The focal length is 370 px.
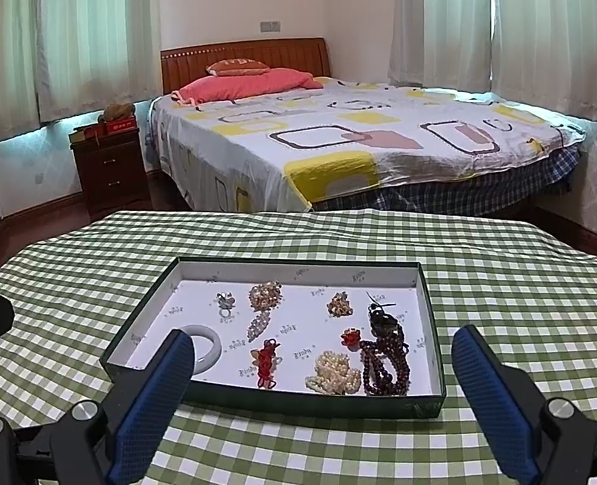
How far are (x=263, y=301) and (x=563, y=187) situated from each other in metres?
1.567

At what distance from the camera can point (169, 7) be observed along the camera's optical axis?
2.145 meters

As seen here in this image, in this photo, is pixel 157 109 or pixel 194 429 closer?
pixel 194 429

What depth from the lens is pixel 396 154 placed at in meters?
0.817

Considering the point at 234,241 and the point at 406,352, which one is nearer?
the point at 406,352

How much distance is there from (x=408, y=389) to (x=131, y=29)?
2631 millimetres

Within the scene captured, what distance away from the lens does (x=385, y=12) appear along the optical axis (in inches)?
82.99

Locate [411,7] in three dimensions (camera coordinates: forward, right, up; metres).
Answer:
(1.802, 0.658, 1.408)

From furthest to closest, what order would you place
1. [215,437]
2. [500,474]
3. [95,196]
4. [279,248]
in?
[95,196]
[279,248]
[215,437]
[500,474]

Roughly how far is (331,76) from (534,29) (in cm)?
189.0

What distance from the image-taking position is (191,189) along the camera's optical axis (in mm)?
1495

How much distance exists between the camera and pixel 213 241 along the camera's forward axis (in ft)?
1.984

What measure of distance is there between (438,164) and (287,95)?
4.372ft

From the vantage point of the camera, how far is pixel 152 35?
2.067 metres

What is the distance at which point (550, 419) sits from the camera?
60 mm

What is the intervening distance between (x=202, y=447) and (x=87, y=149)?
2202 mm

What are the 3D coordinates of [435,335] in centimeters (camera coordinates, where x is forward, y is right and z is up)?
(33.2, 13.2, -9.0)

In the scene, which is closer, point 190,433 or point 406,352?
point 190,433

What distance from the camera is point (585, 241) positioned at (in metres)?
1.367

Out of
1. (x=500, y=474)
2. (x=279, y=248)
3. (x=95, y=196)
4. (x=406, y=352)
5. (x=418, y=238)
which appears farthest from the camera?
(x=95, y=196)

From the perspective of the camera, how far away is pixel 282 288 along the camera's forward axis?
47.7 centimetres

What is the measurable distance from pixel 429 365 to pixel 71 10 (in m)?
2.719

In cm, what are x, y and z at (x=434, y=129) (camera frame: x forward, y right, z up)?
(106.4, 42.5, 35.6)
